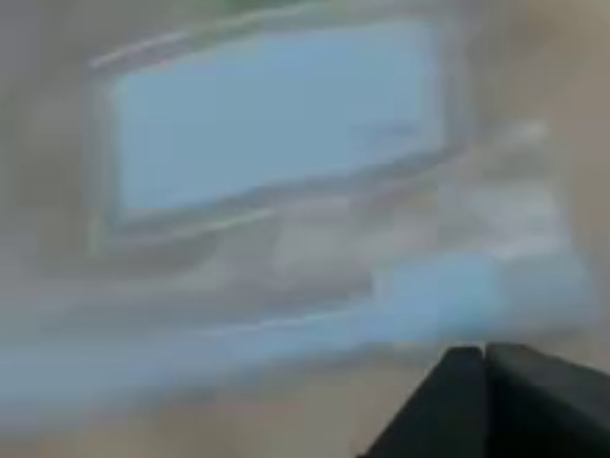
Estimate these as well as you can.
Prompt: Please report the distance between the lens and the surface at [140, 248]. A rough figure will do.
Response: 5 in or so.

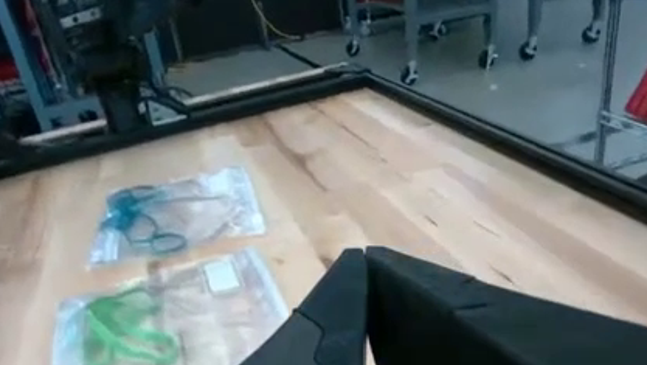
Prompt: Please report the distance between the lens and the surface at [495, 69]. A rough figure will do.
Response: 130 in or so.

